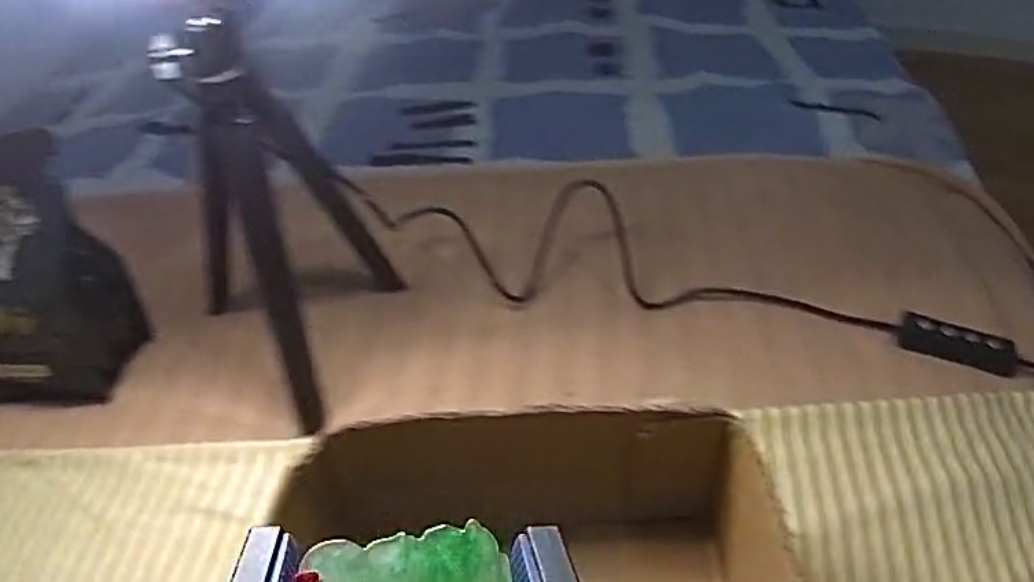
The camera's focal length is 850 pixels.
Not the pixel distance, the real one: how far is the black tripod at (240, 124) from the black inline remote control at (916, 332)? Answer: 14.0 inches
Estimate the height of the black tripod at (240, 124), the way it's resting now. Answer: 7.0 inches
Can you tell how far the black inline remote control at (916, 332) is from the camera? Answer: 15.1 inches
